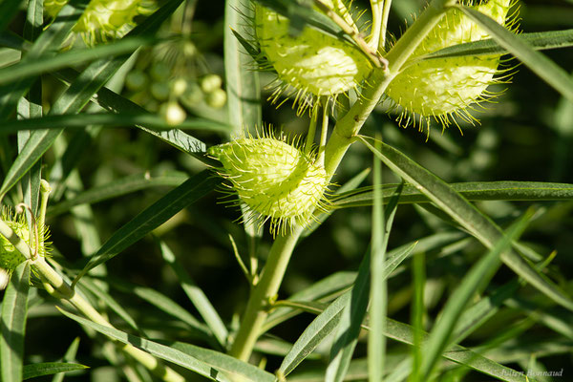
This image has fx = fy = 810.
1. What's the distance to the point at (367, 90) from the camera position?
31.4 cm
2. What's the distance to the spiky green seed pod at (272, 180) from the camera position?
32.3 cm
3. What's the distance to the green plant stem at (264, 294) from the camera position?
38.5 cm
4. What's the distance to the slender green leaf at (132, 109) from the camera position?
33.9 cm
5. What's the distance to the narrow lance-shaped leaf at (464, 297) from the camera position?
26.5 cm
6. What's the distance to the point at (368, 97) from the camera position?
31.3 cm
